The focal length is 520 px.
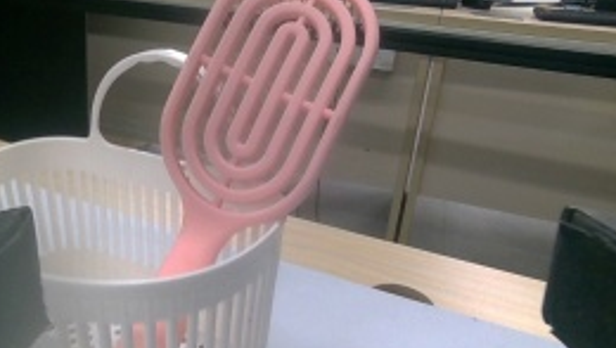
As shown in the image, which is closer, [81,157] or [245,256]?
[245,256]

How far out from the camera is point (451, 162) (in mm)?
1423

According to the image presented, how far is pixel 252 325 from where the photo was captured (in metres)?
0.219

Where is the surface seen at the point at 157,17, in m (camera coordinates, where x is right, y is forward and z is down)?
(-0.343, 1.148, -0.356)

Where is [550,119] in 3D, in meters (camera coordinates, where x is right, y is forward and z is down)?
(0.573, 1.308, -0.129)

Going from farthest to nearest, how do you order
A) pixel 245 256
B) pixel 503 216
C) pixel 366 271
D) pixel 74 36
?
pixel 503 216 → pixel 74 36 → pixel 366 271 → pixel 245 256

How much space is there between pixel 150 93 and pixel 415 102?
2.713 ft

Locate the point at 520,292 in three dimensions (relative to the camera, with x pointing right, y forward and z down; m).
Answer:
(0.156, 0.402, 0.089)

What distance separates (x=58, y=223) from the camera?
0.941 ft

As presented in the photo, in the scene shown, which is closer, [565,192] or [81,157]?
[81,157]

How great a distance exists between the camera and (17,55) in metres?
1.298

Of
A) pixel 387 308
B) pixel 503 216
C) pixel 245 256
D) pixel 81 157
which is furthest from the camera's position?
pixel 503 216

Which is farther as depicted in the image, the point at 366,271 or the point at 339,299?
the point at 366,271

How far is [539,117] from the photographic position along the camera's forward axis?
51.82 inches

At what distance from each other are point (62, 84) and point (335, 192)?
32.49 inches

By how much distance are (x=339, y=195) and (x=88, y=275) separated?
127.7 centimetres

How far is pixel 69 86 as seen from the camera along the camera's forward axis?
1299 mm

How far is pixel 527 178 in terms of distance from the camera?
1.378 m

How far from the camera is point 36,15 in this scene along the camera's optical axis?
124.9 cm

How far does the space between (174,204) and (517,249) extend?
1.433m

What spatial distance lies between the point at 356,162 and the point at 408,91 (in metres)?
0.248

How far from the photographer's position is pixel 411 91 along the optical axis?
1.377 m

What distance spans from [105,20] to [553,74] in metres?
1.269
